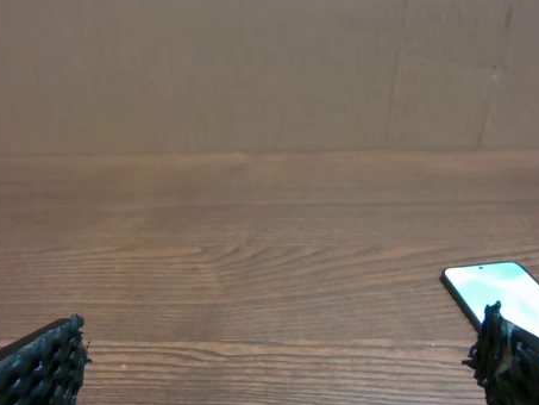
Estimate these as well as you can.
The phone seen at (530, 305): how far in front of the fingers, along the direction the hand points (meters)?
0.173 m
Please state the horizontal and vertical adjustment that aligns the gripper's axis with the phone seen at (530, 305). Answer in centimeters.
Right: 21.3 cm, down: 13.8 cm
